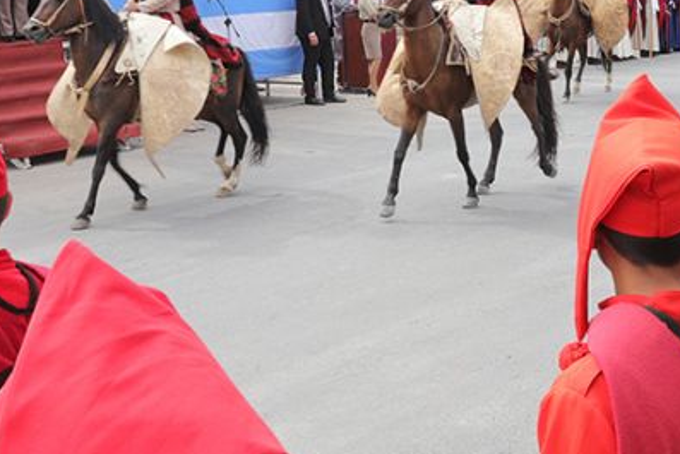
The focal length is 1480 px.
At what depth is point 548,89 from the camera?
1406cm

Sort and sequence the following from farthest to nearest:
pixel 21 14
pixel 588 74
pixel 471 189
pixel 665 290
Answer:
pixel 588 74
pixel 21 14
pixel 471 189
pixel 665 290

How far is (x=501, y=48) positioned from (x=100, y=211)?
3722mm

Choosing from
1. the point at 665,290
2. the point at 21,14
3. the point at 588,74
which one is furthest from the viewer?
the point at 588,74

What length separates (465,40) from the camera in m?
12.9

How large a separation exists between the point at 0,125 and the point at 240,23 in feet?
15.1

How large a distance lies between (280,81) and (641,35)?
8203mm

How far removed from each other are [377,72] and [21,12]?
5.15m

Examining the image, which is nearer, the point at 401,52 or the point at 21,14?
the point at 401,52

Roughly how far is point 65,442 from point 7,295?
5.92ft

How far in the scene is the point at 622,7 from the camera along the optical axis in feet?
68.0

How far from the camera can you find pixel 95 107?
12.7 m

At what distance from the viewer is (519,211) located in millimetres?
12469

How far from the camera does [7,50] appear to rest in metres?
16.7

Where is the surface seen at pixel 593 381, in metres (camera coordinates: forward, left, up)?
(2.46, -0.43, -0.26)

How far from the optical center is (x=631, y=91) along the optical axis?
2.89m

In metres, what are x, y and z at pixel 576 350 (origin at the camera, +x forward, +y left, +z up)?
(2.57, -0.41, -0.22)

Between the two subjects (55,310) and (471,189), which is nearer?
(55,310)

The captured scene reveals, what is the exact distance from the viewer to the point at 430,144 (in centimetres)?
1630

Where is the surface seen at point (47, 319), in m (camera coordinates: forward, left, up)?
(1.68, 0.32, -0.10)

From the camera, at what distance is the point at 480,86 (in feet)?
42.3

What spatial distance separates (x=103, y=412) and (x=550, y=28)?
18781 millimetres

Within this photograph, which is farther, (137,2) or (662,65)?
(662,65)
